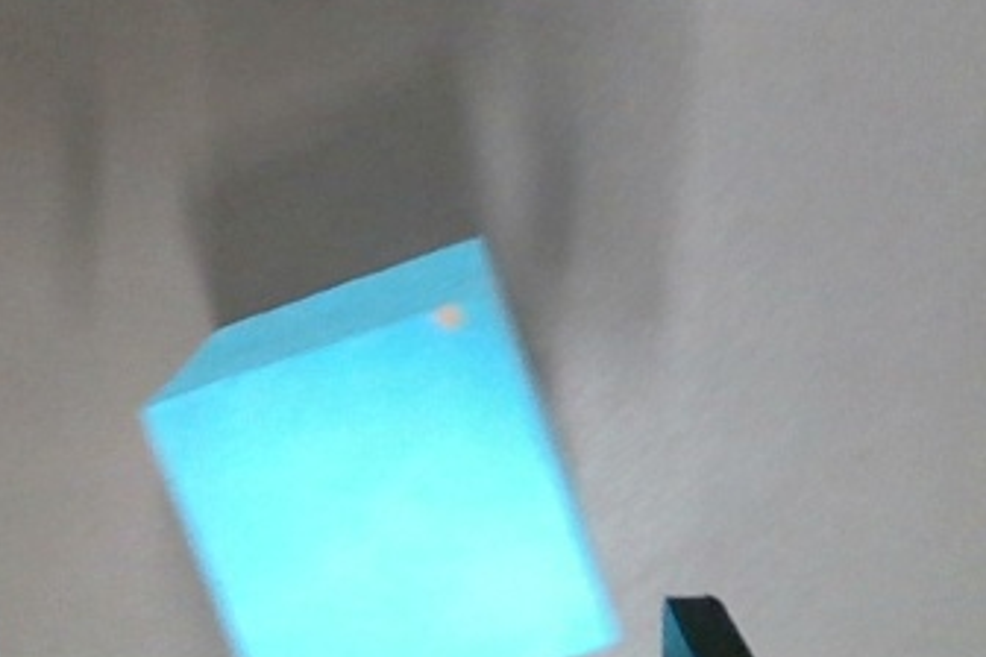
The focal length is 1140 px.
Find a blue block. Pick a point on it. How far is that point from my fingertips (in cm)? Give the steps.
Where the fingertips would meet: pixel (331, 614), depth ≈ 16.4 cm
Blue block: pixel (350, 444), depth ≈ 17.6 cm
Ahead = object depth − fingertip depth = 17.6 − 16.4 = 1.2 cm
Right of the fingertips ≈ 0.2 cm
Down from the fingertips ≈ -2.2 cm
Straight-line distance = √(ahead² + right² + down²) = √(1.2² + 0.2² + (-2.2)²) = 2.5 cm
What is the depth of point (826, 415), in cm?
23.3
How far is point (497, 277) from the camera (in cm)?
23.2
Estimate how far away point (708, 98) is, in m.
0.23
